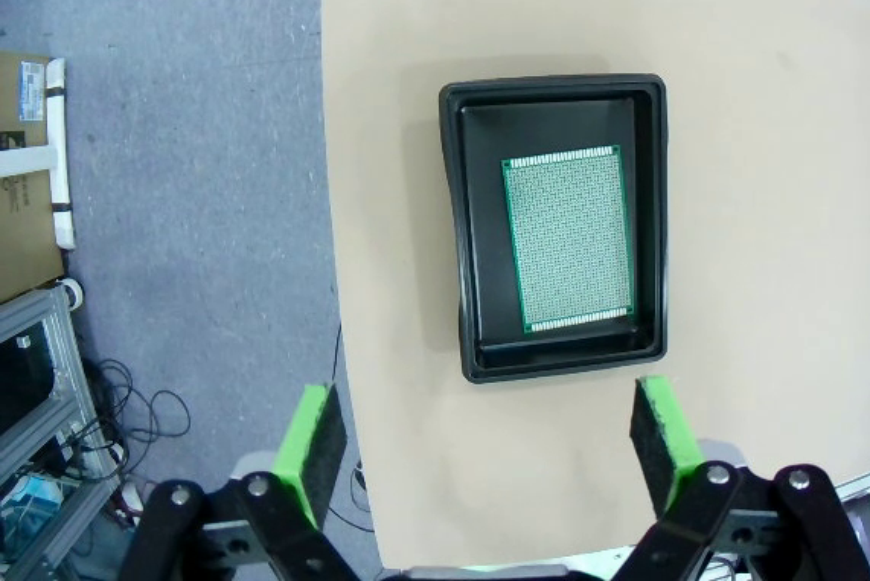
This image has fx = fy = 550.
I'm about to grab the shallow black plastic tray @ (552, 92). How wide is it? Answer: 0.134 m
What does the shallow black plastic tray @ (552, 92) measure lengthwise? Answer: 0.189 m
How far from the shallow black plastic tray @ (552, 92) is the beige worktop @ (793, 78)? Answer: 0.201 m
